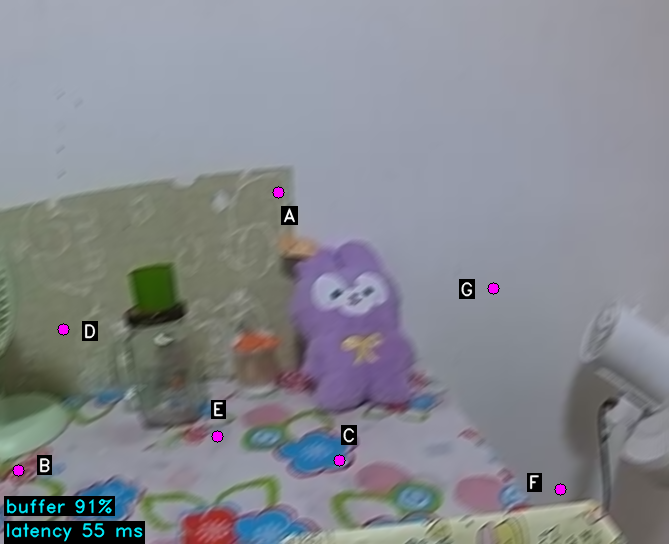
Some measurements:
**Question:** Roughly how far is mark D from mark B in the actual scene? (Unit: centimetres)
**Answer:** 24.0 centimeters

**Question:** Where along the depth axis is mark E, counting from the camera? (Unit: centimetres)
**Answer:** 59.7 centimeters

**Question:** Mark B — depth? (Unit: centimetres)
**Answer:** 53.1 centimeters

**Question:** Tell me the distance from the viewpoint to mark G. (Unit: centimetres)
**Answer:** 82.3 centimeters

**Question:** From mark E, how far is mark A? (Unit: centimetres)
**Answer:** 32.9 centimeters

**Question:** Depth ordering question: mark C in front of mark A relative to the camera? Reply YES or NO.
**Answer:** YES

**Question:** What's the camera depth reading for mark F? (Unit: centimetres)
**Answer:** 92.1 centimeters

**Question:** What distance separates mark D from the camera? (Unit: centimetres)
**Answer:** 72.3 centimeters

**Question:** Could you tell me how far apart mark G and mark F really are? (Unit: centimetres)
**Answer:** 40.9 centimeters

